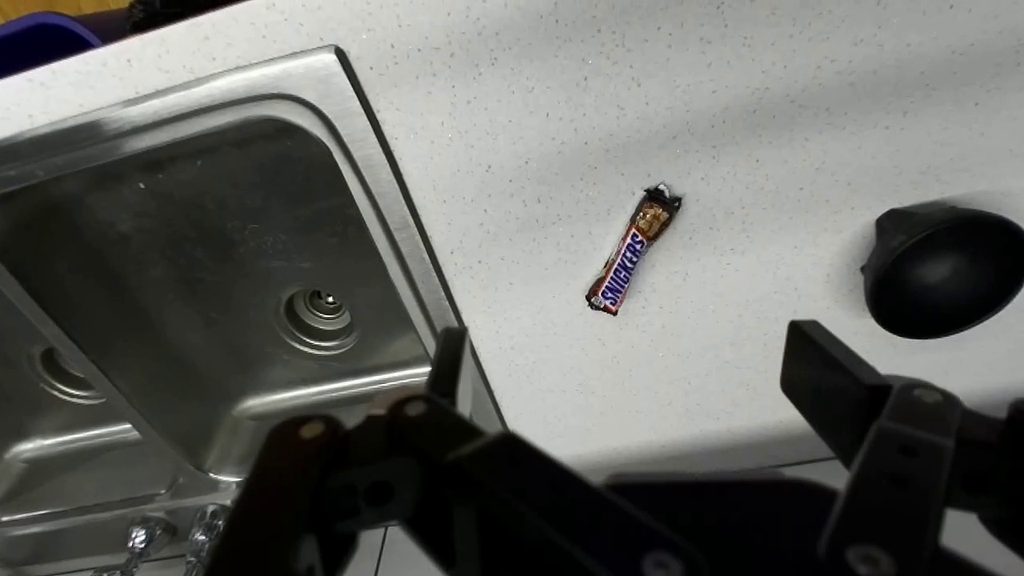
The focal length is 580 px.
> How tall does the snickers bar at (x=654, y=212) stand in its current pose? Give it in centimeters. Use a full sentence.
In this pose, the height of the snickers bar at (x=654, y=212) is 2.8 centimeters.
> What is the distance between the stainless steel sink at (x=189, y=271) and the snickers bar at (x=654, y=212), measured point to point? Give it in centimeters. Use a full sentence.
The vector from the stainless steel sink at (x=189, y=271) to the snickers bar at (x=654, y=212) has a length of 56.0 centimeters.
